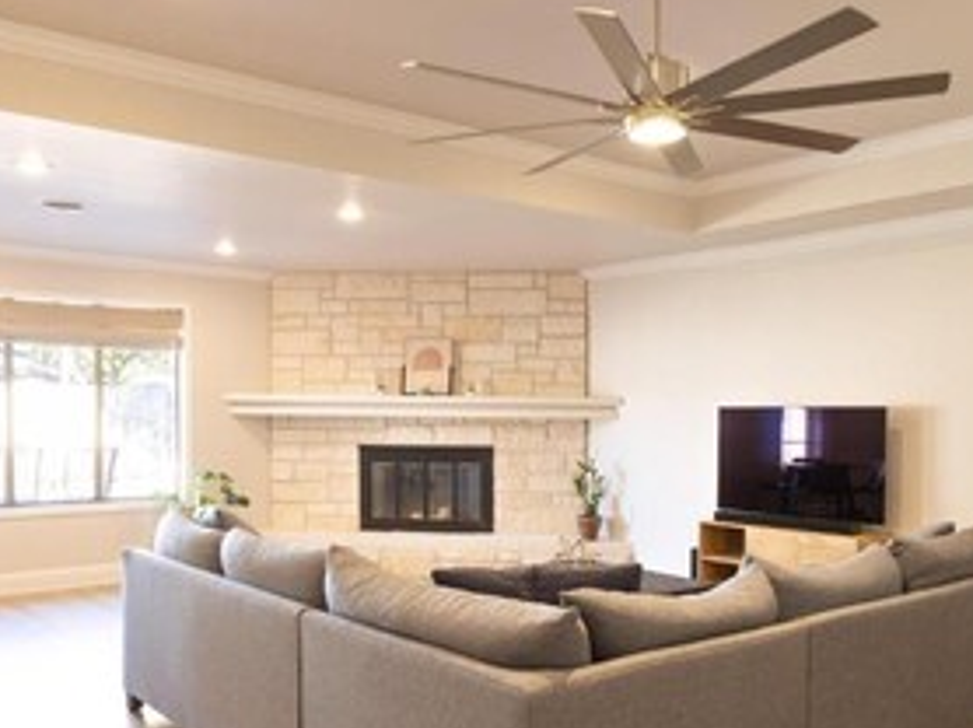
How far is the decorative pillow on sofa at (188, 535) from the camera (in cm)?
397.5
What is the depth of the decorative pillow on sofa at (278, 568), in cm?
336.5
